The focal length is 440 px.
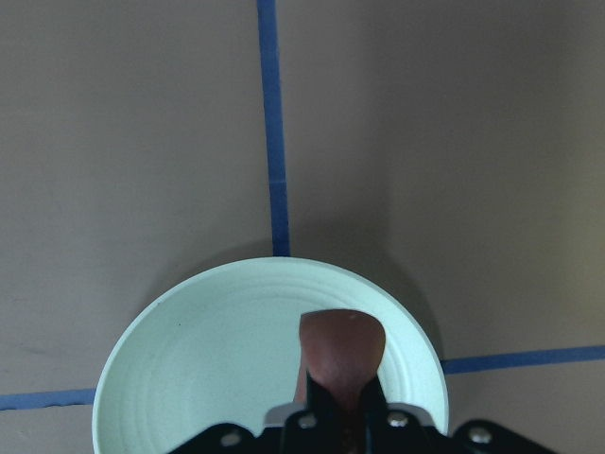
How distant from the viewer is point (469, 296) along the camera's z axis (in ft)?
0.887

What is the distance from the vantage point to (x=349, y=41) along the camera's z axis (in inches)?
9.43

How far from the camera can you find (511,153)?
25.8cm

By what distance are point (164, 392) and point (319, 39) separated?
0.221 meters

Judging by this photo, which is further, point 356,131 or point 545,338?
point 545,338

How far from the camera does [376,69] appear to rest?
24.3 cm

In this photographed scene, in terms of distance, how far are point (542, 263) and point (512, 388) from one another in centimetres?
8.4

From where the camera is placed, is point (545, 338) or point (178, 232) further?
point (545, 338)

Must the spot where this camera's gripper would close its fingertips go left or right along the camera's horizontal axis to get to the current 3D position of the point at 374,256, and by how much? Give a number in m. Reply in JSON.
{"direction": "right", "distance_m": 0.029}

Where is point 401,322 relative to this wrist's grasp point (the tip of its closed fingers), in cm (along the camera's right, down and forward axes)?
(4.2, -0.4, 8.6)

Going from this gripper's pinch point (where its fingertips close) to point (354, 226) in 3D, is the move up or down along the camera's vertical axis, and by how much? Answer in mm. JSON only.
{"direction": "up", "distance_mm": 58}

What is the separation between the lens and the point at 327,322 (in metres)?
0.145

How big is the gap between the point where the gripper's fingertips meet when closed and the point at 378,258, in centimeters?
11.3

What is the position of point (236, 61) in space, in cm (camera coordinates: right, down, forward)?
(-3.8, -8.9, 23.7)

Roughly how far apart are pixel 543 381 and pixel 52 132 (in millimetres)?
332

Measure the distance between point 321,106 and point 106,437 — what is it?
0.721ft

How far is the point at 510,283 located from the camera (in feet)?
0.889

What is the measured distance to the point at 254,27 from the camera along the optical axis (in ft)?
0.770

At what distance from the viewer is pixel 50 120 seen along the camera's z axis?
0.767 feet

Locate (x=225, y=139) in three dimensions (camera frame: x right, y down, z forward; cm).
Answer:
(-4.5, -4.8, 24.3)

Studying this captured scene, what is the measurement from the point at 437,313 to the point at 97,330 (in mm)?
203

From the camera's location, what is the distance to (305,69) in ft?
0.788

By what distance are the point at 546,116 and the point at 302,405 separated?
22.4 cm

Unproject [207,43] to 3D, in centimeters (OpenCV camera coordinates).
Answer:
(-5.3, -9.8, 23.4)
